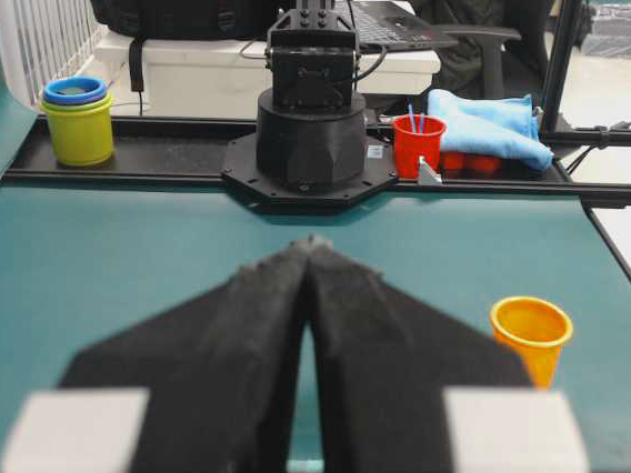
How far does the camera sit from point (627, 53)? 186.8 inches
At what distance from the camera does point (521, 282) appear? 26.4 inches
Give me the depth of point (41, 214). 29.5 inches
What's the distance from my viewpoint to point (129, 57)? 49.0 inches
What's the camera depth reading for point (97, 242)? 27.7 inches
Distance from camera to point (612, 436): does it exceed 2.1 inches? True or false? true
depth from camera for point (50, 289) 24.9 inches
